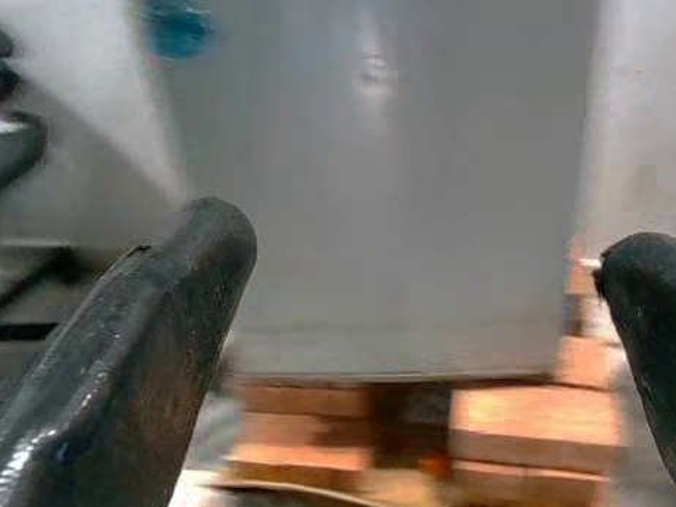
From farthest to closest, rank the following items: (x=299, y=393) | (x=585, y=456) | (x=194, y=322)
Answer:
1. (x=299, y=393)
2. (x=585, y=456)
3. (x=194, y=322)

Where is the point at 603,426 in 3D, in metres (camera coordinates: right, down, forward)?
(0.338, 0.221, 0.735)

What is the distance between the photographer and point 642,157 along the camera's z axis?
39.37 inches

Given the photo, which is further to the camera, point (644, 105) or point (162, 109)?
point (644, 105)

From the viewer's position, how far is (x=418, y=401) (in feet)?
3.319

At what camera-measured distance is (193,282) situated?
0.263 feet

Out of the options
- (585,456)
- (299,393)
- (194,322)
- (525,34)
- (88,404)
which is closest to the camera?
(88,404)

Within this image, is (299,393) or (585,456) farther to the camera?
(299,393)

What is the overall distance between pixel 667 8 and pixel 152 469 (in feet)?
3.387

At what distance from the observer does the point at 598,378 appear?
0.789 metres

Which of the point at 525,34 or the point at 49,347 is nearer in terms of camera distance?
the point at 49,347

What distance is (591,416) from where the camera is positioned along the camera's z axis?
0.751 m

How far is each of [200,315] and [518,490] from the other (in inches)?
31.66

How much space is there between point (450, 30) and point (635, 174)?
66.5cm

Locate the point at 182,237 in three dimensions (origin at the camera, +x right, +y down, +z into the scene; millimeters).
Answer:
(-22, -2, 86)

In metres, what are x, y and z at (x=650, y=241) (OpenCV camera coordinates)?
(0.051, -0.002, 0.092)

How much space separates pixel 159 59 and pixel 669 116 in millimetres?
825

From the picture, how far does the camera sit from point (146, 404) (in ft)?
0.223

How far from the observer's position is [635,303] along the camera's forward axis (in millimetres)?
91

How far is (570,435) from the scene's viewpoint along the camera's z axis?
2.413ft

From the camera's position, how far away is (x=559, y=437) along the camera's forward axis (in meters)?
0.736

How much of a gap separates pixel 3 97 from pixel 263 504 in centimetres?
80.4

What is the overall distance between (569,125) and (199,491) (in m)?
0.779
